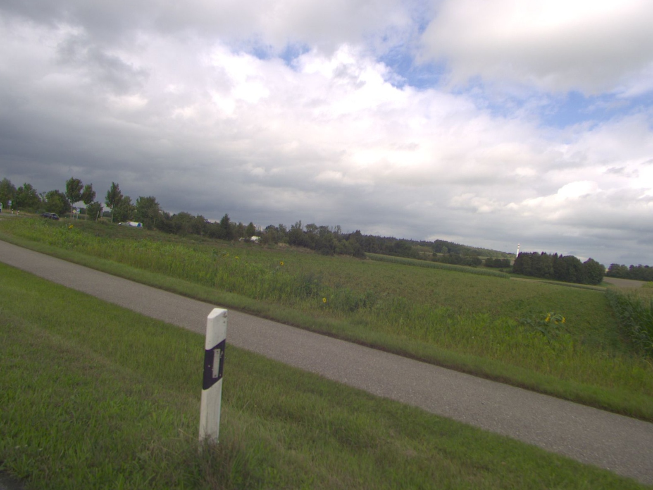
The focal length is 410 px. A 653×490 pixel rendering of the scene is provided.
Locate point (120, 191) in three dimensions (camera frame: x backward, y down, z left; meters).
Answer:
(-74.94, -9.30, 37.26)

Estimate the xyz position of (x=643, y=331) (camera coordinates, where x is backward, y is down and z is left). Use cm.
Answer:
(-1453, 301, -1151)

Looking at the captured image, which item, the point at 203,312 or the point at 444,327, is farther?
the point at 444,327

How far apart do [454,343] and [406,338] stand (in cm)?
107

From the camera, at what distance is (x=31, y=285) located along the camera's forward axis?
29.0 feet

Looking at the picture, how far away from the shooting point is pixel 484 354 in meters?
7.99

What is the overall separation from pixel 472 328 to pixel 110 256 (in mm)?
14203

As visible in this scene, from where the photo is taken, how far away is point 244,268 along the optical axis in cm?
1330

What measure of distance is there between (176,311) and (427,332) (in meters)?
5.59

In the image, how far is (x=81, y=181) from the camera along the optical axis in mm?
68830

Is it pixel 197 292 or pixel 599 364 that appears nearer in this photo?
pixel 599 364

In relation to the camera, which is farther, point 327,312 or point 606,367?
point 327,312

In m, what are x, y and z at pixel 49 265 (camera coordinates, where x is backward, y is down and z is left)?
(-13.53, 0.67, 9.09)

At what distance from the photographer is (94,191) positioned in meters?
76.1

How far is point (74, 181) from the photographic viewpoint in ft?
223

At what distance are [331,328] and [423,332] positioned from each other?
212cm

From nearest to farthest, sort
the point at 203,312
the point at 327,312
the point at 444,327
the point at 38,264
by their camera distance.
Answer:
the point at 203,312 → the point at 444,327 → the point at 327,312 → the point at 38,264

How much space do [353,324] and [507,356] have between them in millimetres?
3254

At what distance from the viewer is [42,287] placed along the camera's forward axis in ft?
28.7

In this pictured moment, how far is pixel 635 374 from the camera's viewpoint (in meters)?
7.32

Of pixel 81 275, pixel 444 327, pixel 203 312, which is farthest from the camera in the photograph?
pixel 81 275

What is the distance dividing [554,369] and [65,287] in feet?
34.1

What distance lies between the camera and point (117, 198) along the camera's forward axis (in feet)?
244
